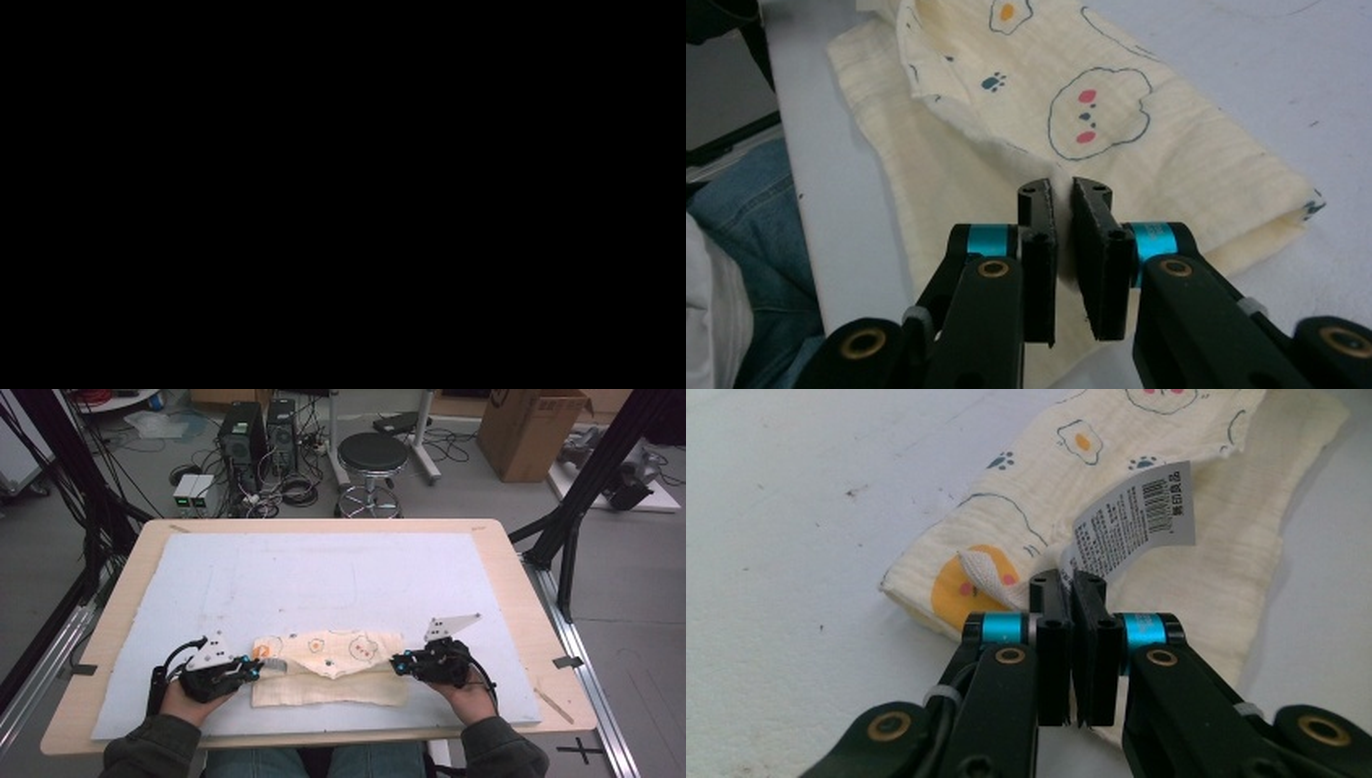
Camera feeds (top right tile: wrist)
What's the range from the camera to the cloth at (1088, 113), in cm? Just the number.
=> 17.6
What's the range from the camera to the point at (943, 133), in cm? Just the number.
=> 20.2
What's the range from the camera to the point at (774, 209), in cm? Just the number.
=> 31.1
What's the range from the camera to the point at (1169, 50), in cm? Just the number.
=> 20.3
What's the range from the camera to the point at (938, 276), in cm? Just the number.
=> 7.6
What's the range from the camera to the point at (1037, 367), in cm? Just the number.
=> 12.8
